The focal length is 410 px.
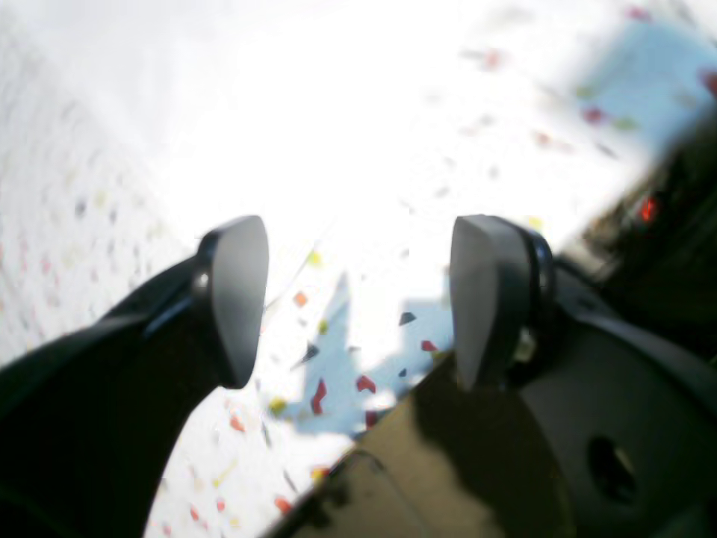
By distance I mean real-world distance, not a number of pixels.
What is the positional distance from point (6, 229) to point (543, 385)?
433mm

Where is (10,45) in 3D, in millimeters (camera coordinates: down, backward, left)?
(-198, -363, 308)

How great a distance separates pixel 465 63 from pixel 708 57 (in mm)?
104

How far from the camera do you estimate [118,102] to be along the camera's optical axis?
1.014 feet

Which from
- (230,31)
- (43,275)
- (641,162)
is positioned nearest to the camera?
(641,162)

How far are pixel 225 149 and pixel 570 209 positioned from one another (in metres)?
0.210

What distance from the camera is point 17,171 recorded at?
1.142ft

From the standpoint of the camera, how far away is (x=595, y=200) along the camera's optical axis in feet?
0.607

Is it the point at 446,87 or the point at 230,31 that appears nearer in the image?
the point at 446,87

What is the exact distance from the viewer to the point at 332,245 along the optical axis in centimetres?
23.6

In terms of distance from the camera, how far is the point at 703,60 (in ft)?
0.555

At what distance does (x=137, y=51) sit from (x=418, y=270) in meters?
0.268

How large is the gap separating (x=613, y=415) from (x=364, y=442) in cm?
17.7

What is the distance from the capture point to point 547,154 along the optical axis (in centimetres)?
19.4

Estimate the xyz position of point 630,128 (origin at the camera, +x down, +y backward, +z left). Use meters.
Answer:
(-0.063, -0.180, -0.123)

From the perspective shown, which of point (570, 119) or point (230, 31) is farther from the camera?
point (230, 31)

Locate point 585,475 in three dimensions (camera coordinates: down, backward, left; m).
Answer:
(0.037, -0.071, -0.041)

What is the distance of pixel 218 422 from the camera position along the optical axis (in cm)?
25.8

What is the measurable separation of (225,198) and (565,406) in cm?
24.0

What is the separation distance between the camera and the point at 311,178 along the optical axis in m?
0.244

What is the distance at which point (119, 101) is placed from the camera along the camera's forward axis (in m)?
0.308

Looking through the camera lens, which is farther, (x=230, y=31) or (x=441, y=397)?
(x=230, y=31)

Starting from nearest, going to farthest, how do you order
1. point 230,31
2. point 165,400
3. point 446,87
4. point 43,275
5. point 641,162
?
point 165,400, point 641,162, point 446,87, point 230,31, point 43,275
